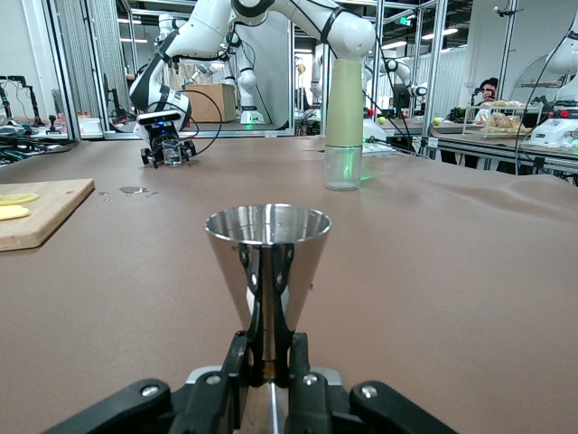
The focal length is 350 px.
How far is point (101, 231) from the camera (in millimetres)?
457

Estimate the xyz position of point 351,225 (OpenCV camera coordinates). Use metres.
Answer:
(0.081, 0.006, 0.476)

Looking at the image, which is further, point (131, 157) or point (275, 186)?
point (131, 157)

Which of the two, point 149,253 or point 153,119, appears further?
point 153,119

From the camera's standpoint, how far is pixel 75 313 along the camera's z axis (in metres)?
0.273

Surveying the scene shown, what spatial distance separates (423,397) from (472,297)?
134 millimetres

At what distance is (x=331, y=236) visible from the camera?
43.8 cm

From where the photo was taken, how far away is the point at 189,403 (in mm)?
102

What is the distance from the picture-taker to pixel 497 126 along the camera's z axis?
6.023ft

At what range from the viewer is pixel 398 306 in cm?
28.3

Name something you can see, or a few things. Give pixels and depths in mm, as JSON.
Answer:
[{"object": "jigger", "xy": [269, 245], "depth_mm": 120}]

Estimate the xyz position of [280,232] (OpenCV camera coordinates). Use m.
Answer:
(-0.005, 0.006, 0.163)

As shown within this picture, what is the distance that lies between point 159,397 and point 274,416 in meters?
0.047

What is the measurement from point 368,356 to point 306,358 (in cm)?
10.4

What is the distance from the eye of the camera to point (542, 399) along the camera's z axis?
0.192m

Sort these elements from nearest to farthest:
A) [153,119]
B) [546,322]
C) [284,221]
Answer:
1. [284,221]
2. [546,322]
3. [153,119]

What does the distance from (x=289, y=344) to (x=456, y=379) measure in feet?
0.414

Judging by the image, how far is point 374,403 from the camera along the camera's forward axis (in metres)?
0.103
